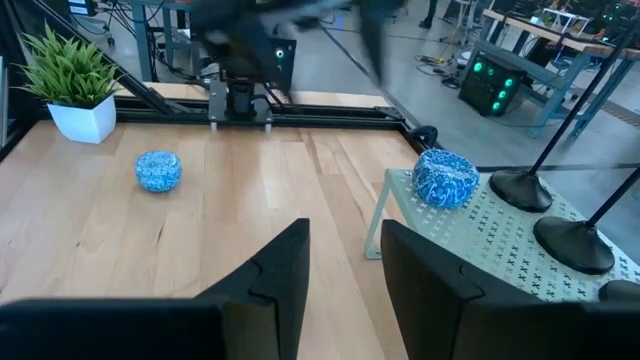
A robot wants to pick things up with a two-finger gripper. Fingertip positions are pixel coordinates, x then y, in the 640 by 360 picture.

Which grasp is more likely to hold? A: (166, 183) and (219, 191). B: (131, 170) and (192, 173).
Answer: B

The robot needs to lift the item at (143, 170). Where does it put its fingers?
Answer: [[129, 182], [188, 174]]

